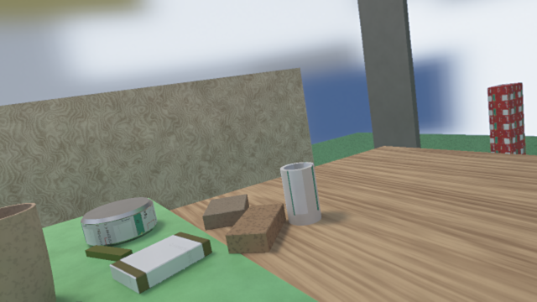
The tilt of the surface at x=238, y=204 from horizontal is 0°.
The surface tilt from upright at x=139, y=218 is 0°.
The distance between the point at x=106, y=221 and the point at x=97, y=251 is 3 cm.
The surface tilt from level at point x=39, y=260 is 88°.
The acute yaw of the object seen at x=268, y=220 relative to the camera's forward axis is 16°.
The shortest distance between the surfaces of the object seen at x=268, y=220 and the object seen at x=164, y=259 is 2 cm.
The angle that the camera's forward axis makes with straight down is 81°.
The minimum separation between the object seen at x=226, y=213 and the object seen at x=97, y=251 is 8 cm.
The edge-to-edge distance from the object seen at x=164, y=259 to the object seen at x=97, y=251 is 3 cm.
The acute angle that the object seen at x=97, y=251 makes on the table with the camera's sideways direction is 29°.
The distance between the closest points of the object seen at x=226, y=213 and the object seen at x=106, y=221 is 7 cm.
